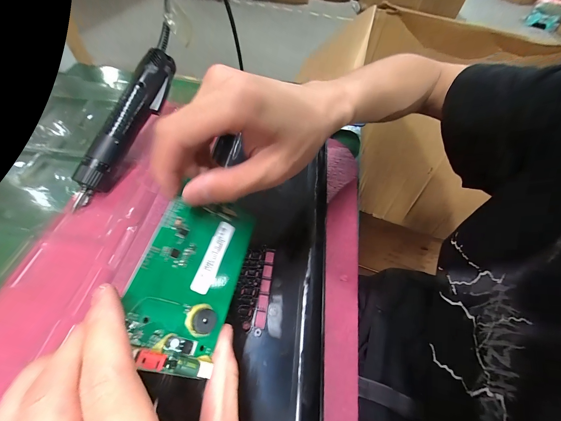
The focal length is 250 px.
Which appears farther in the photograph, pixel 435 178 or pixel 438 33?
pixel 438 33

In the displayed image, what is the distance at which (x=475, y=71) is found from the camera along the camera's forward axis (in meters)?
0.254

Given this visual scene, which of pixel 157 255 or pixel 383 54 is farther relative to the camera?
pixel 383 54

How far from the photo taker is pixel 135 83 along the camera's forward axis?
298mm

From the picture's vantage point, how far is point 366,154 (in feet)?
1.593

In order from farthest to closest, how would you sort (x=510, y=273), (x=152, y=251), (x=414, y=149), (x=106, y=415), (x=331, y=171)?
(x=414, y=149) > (x=331, y=171) > (x=510, y=273) > (x=152, y=251) > (x=106, y=415)

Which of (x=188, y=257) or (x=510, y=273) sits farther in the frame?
(x=510, y=273)

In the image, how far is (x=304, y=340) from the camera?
8.64 inches

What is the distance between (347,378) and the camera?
21.1 centimetres

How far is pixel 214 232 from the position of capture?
0.549 feet

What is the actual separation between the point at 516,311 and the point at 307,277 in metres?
0.185

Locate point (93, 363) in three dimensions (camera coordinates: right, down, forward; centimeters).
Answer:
(-7.1, 5.8, 9.3)

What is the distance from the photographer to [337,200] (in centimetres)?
31.4

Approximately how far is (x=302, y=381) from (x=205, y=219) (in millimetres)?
156

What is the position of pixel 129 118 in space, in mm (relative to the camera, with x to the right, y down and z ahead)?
(-182, -110, 296)

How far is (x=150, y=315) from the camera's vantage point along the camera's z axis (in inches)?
5.14

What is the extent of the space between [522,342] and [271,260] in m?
0.229

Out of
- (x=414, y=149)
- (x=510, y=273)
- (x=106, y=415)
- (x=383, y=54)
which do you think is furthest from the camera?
(x=383, y=54)

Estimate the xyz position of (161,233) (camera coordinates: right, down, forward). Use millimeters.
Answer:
(-70, 14, 144)

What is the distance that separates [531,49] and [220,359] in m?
1.075

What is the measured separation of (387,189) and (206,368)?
1.569ft

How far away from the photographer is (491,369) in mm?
233

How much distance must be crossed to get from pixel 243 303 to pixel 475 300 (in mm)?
265
